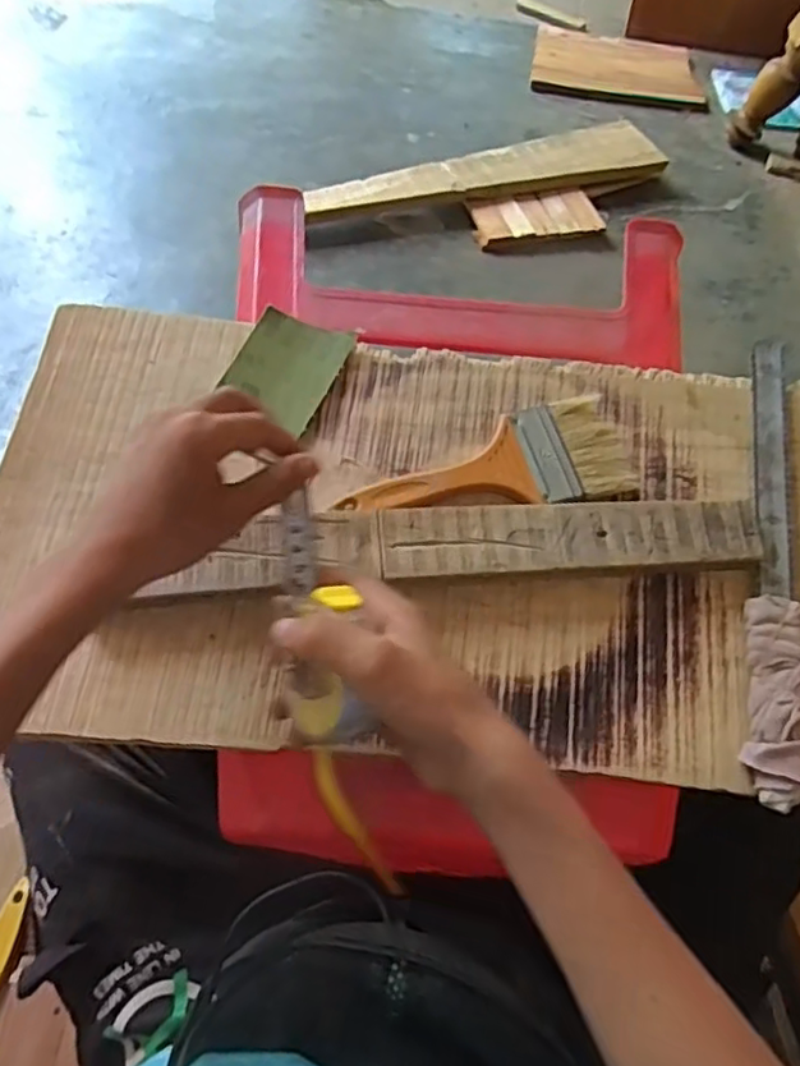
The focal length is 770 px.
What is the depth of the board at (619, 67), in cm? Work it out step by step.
Opposite edges: (531, 61), (702, 87)
Physical size: about 32.9 cm
Size in pixels = sqrt((702 - 531)^2 + (87 - 61)^2) = 173 px
Distance from the camera = focal length * physical size / size in pixels = 770 * 32.9 / 173 = 146.4 cm
